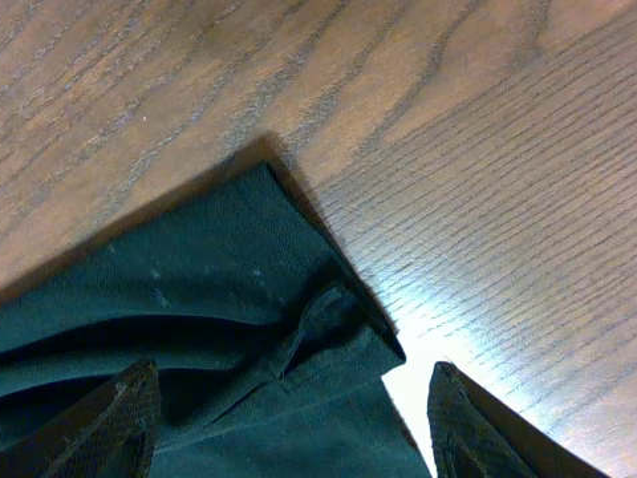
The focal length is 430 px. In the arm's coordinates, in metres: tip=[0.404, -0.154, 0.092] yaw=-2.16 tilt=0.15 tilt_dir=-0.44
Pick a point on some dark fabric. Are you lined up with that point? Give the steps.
Dark fabric: pixel (220, 294)
Spot straight below the gripper: (300, 255)
Offset right in the image ≈ -0.037 m
Offset up in the image ≈ -0.020 m
Image right, in the arm's axes = (cos(yaw), sin(yaw)) = (cos(-2.16), sin(-2.16)) = (-0.556, -0.831)
Image up, in the arm's axes = (-sin(yaw), cos(yaw)) = (0.831, -0.556)
Move = offset right · image right + offset up · image up = -0.037 · (-0.556, -0.831) + (-0.020) · (0.831, -0.556) = (0.004, 0.042) m
Goal = tip + move = (0.404, -0.154) + (0.004, 0.042) = (0.408, -0.112) m
Distance to move = √(0.004² + 0.042²) = 0.042 m
Lined up (within 0.02 m)? 0.042 ≥ 0.02, so no
